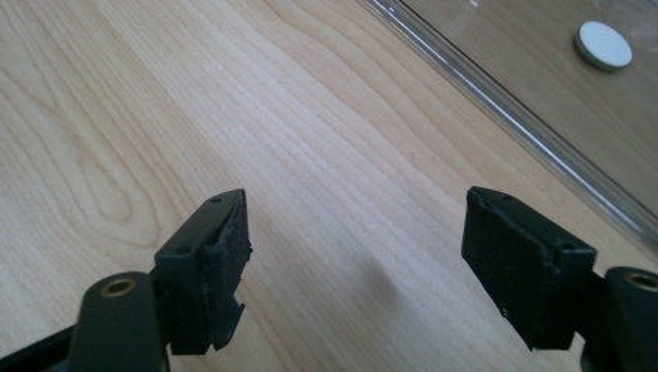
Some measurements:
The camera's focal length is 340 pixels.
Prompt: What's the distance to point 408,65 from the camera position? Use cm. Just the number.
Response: 17.5

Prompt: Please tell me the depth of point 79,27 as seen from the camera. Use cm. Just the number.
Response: 14.7

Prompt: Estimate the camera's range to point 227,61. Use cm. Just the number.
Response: 15.4

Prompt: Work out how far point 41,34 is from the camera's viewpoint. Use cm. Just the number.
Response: 14.1

